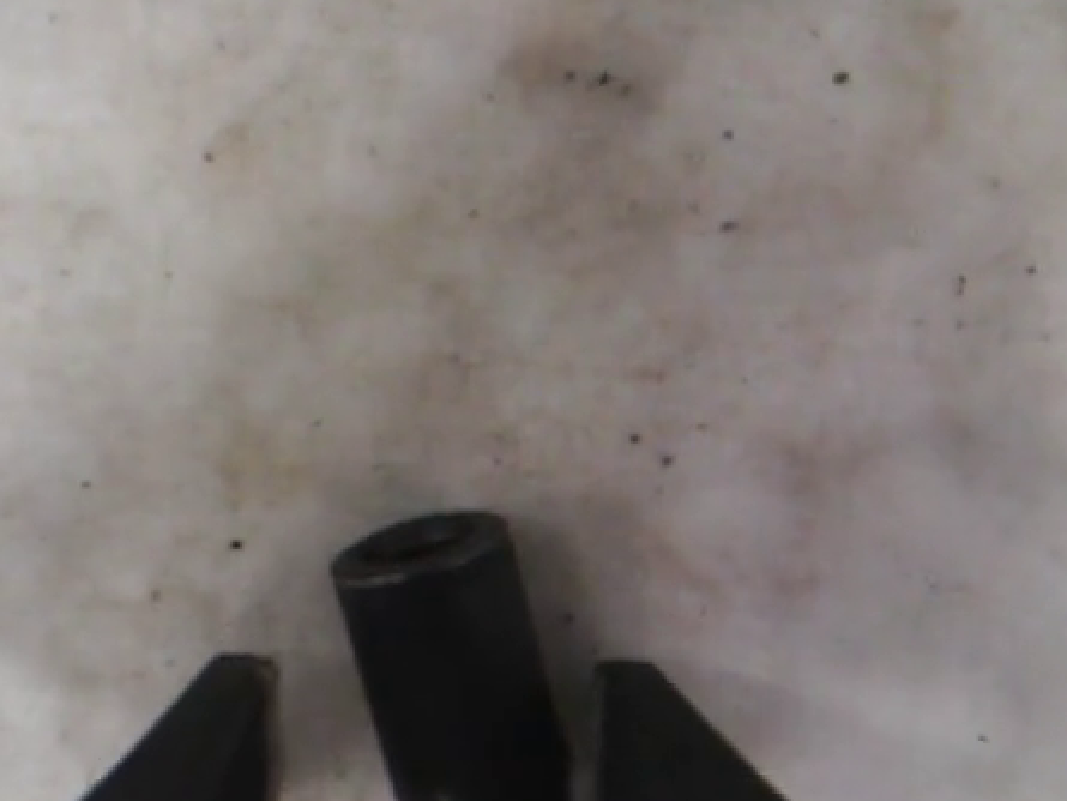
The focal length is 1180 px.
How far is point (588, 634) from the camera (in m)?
0.123
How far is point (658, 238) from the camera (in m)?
0.115
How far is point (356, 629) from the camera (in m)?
0.114
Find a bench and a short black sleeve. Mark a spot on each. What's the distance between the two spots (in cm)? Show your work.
Bench: at (1, 238), depth: about 11.8 cm
Short black sleeve: at (451, 730), depth: about 11.1 cm
Offset in the image plane: about 6.5 cm
Depth offset = 11.8 - 11.1 = 0.7 cm
Total distance = sqrt(offset in the image plane^2 + depth offset^2) = sqrt(6.5^2 + 0.7^2) = 6.5 cm
